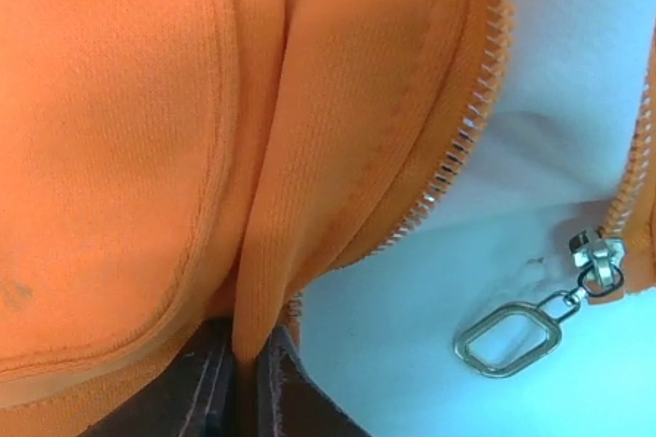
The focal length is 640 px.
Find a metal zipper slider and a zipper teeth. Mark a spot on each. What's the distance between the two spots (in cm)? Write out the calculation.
Metal zipper slider: pixel (597, 250), depth ≈ 13.9 cm
Zipper teeth: pixel (622, 205), depth ≈ 13.4 cm
Gap in the image plane ≈ 1.0 cm
Depth gap = 13.9 - 13.4 = 0.5 cm
Straight-line distance = √(gap in the image plane² + depth gap²) = √(1.0² + 0.5²) = 1.1 cm
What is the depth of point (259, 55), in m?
0.120
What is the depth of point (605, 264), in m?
0.140
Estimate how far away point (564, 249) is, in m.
0.147
